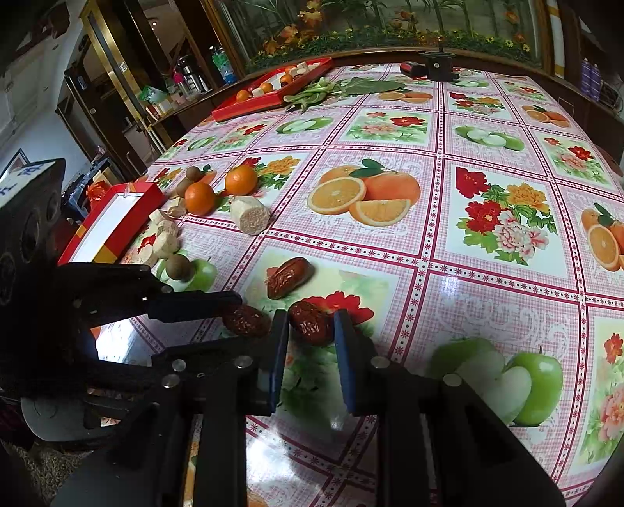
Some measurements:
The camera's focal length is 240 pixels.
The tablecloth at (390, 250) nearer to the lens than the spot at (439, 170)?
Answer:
yes
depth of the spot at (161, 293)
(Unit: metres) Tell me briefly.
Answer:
Roughly 0.125 m from the viewpoint.
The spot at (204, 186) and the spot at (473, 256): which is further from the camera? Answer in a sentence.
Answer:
The spot at (204, 186) is further away.
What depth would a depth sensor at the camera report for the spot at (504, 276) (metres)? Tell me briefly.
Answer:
Roughly 0.108 m from the viewpoint.
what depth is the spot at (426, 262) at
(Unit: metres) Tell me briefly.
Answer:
Somewhere near 0.133 m.
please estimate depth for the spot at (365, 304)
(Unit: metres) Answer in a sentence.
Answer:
I'd say 0.130 m.
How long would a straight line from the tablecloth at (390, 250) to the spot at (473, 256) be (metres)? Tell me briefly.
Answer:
Approximately 0.055 m.
